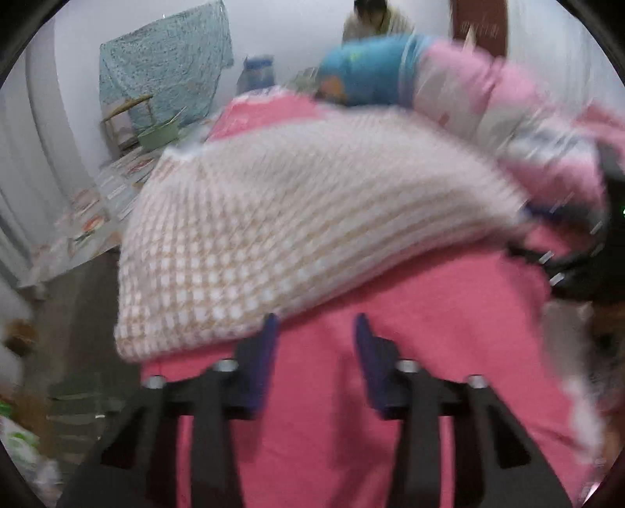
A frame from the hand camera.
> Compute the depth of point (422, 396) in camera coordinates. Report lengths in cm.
Maybe 5.8 cm.
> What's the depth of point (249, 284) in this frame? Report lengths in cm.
The depth is 14.3 cm.
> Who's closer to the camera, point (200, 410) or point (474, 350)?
Closer: point (200, 410)
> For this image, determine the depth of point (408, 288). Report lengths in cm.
It's 14.9 cm away.
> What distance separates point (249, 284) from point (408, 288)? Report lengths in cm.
approx 10.1 cm
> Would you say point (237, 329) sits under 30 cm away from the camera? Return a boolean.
True
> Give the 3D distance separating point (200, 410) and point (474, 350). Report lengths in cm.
Roughly 14.3 cm.
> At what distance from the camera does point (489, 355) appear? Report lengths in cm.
The depth is 10.9 cm.
